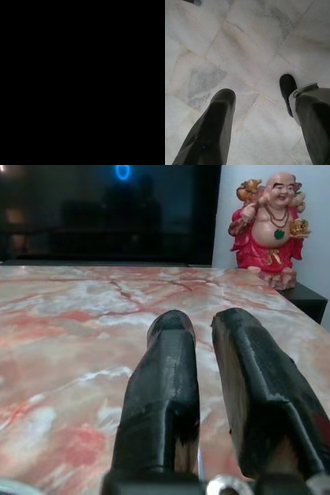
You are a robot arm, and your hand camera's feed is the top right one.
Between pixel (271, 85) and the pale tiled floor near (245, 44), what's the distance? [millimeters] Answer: 220 millimetres
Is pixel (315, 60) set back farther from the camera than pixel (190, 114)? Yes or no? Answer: no
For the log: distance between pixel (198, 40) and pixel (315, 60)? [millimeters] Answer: 540 millimetres
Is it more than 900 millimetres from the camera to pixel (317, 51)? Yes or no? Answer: no
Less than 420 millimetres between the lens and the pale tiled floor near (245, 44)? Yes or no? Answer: no
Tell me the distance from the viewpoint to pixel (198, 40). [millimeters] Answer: 674 millimetres
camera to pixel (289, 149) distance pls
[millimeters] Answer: 651 millimetres
